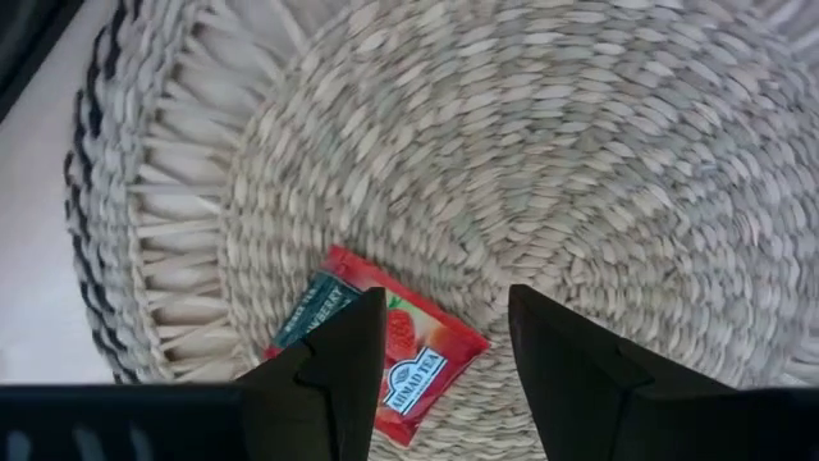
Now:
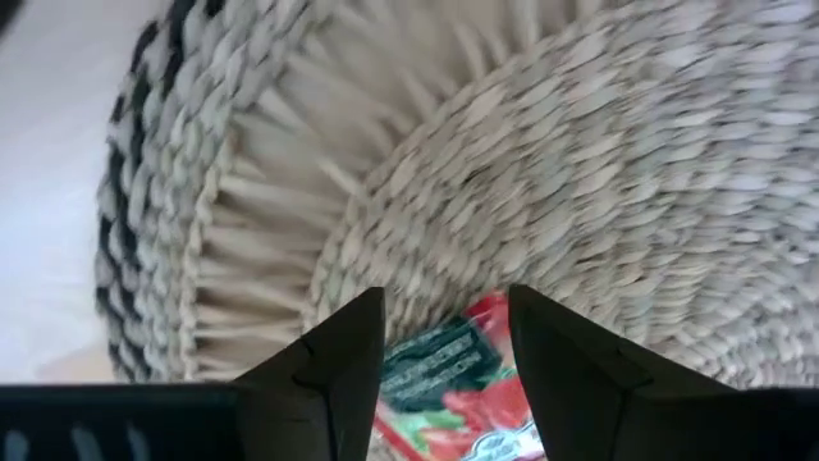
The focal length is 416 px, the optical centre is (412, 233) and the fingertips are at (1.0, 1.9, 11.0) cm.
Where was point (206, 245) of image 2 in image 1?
[146, 280]
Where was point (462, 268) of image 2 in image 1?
[310, 238]
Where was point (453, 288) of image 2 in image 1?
[314, 255]
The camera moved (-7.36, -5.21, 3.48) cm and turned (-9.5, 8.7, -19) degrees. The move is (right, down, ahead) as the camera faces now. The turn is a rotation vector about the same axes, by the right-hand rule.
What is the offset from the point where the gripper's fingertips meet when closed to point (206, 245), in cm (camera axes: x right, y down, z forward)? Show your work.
In image 1: (146, 280)
Lens distortion: small
Without the rotation = (146, 280) rotated by (9.5, -8.7, 19) degrees = (54, 101)
Disparity in x = 54 - 206 = -152 px
Pixels from centre = 54 - 412 = -358 px
Depth = (focal length * move right - pixels from centre * move ahead) / disparity = (416 * (-7.36) - (-358) * 3.48) / (-152) = (-3061.76 - (-1245.84)) / (-152) = -1815.92 / (-152) = 11.9 cm
Right of the camera = (x - centre x) * depth / focal length = (206 - 412) * 11.9 / 416 = -5.9 cm
Down from the camera = (y - centre y) * depth / focal length = (245 - 233) * 11.9 / 416 = 0.3 cm
Offset = (right, down, depth) - fingertips = (-5.9, 0.3, 11.9) - (1.0, 1.9, 11.0) = (-6.9, -1.6, 0.9) cm
Would the fingertips close on that exact spot? no
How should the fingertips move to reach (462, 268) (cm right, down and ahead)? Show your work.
In image 1: (310, 238)
Lens distortion: small
Without the rotation = (310, 238) rotated by (9.5, -8.7, 19) degrees = (254, 121)
Disparity in x = 254 - 462 = -208 px
Pixels from centre = 254 - 412 = -158 px
Depth = (focal length * move right - pixels from centre * move ahead) / disparity = (416 * (-7.36) - (-158) * 3.48) / (-208) = (-3061.76 - (-549.84)) / (-208) = -2511.92 / (-208) = 12.1 cm
Right of the camera = (x - centre x) * depth / focal length = (462 - 412) * 12.1 / 416 = 1.5 cm
Down from the camera = (y - centre y) * depth / focal length = (268 - 233) * 12.1 / 416 = 1.0 cm
Offset = (right, down, depth) - fingertips = (1.5, 1.0, 12.1) - (1.0, 1.9, 11.0) = (0.5, -0.9, 1.1) cm
Would the fingertips close on that exact spot? maybe
